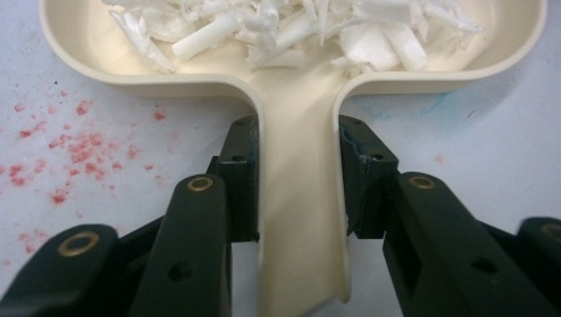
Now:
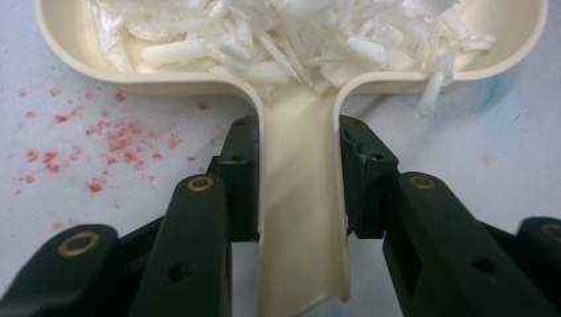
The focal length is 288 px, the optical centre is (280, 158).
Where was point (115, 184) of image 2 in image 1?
[78, 194]
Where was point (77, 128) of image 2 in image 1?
[41, 142]
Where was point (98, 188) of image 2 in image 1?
[62, 199]
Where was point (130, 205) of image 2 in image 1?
[92, 214]
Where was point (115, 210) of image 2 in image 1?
[78, 220]
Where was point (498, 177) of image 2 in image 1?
[451, 176]
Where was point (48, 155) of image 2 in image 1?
[13, 169]
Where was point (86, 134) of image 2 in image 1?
[50, 147]
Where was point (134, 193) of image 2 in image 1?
[95, 203]
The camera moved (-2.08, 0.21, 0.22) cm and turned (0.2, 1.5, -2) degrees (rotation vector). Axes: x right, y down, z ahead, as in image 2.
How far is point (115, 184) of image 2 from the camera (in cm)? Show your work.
In image 1: (78, 194)
Lens distortion: small
Without the rotation = (78, 194) rotated by (-0.2, -1.5, 2) degrees = (65, 188)
Disparity in x = 65 - 115 = -50 px
Pixels from centre = 65 - 280 = -215 px
Depth = (focal length * move right - pixels from centre * move ahead) / disparity = (288 * (-2.08) - (-215) * 0.22) / (-50) = (-599.04 - (-47.3)) / (-50) = -551.74 / (-50) = 11.0 cm
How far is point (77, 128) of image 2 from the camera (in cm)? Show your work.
In image 1: (41, 142)
Lens distortion: small
Without the rotation = (41, 142) rotated by (-0.2, -1.5, 2) degrees = (29, 134)
Disparity in x = 29 - 77 = -48 px
Pixels from centre = 29 - 280 = -251 px
Depth = (focal length * move right - pixels from centre * move ahead) / disparity = (288 * (-2.08) - (-251) * 0.22) / (-48) = (-599.04 - (-55.22)) / (-48) = -543.82 / (-48) = 11.3 cm
